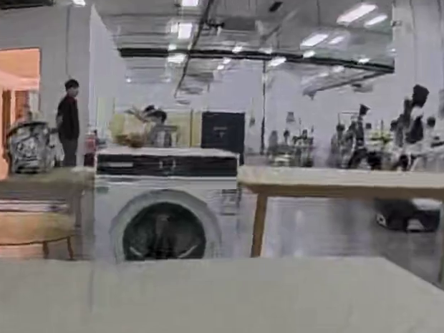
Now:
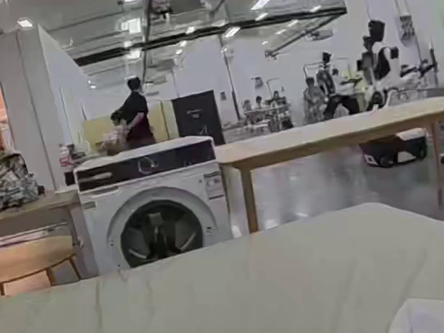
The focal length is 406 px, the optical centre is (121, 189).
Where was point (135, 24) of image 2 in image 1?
[186, 30]
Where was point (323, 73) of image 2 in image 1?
[356, 124]
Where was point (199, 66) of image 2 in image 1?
[236, 87]
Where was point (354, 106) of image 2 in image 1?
[378, 164]
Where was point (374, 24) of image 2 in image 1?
[418, 90]
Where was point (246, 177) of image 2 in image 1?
[261, 203]
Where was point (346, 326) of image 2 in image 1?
out of view
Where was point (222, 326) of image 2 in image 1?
out of view
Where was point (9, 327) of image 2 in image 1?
out of view
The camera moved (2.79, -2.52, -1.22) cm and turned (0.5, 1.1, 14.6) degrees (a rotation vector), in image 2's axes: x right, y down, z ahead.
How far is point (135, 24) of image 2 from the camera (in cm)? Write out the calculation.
Match in image 1: (186, 30)
Lens distortion: too large to triangulate
Depth ≈ 824.0 cm
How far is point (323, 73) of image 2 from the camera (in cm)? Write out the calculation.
Match in image 1: (356, 124)
Lens distortion: too large to triangulate
Depth ≈ 612.3 cm
